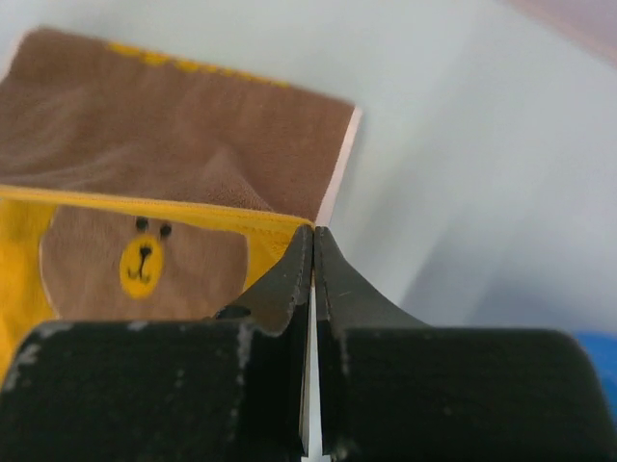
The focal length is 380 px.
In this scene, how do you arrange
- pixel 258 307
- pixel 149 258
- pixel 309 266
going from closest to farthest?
pixel 258 307 < pixel 309 266 < pixel 149 258

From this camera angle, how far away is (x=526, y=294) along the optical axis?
0.291 meters

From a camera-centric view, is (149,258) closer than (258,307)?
No

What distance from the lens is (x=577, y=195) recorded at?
31.1cm

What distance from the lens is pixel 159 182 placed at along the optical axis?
0.290 meters

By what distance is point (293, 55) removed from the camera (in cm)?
32.6

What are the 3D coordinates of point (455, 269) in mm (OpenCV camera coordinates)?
(112, 29, 296)

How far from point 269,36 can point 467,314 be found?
286mm

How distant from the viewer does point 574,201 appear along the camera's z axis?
31.0 centimetres

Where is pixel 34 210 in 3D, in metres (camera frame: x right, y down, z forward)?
(-0.211, -0.017, 0.283)

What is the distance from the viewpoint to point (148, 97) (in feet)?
1.018

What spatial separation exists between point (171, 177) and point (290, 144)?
0.097 metres

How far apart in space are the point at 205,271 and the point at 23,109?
20.5cm

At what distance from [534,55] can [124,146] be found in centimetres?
35.9

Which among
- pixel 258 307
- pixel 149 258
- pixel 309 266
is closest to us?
pixel 258 307

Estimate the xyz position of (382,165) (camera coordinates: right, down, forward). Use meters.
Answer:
(0.057, -0.056, 0.311)

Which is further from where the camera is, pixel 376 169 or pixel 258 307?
pixel 376 169

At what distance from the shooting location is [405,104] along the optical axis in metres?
0.321

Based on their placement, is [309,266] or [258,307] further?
[309,266]

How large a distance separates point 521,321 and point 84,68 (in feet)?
1.349

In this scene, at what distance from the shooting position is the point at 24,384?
0.102ft

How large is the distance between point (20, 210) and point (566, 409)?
0.346 metres

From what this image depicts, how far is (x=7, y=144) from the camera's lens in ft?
0.965
